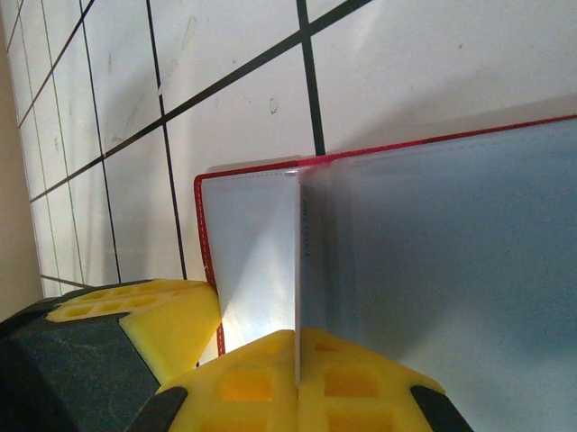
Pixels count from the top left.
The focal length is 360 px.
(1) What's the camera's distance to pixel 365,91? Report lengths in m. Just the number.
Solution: 0.10
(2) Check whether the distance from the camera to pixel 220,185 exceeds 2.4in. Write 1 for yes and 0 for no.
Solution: 1
